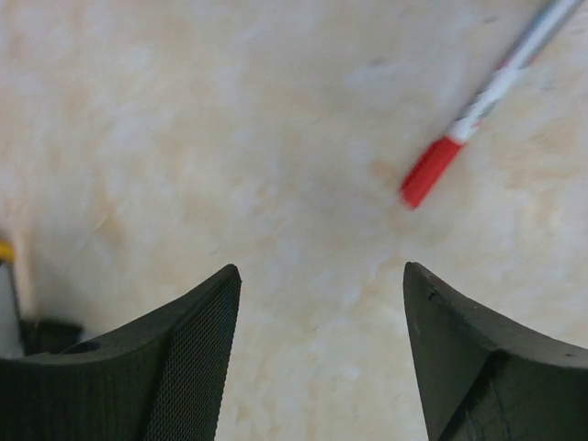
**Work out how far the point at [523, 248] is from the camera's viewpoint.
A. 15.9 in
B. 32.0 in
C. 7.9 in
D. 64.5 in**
C

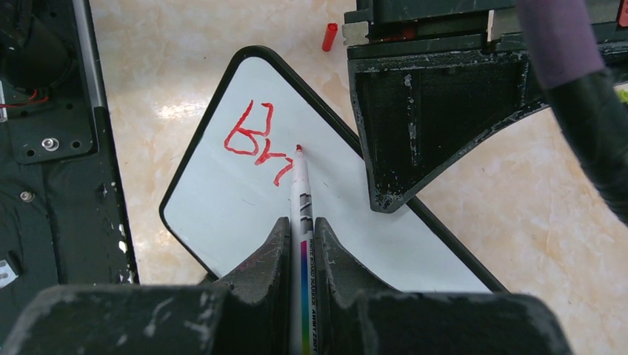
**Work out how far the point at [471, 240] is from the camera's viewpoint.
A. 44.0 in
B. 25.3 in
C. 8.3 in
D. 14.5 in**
D

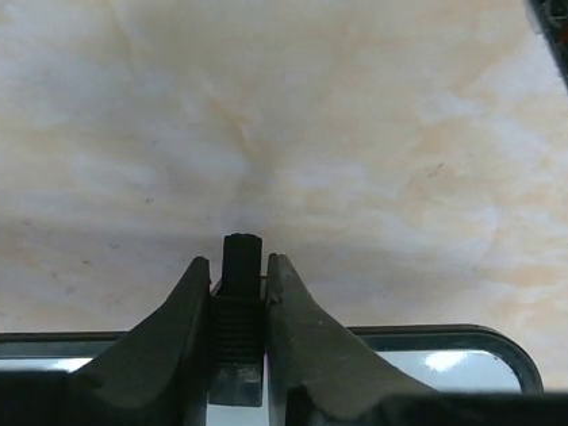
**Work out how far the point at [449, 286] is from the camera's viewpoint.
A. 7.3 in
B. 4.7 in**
A

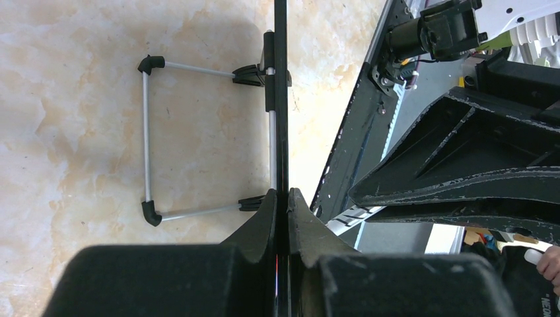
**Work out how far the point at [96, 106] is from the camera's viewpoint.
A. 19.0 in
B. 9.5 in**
B

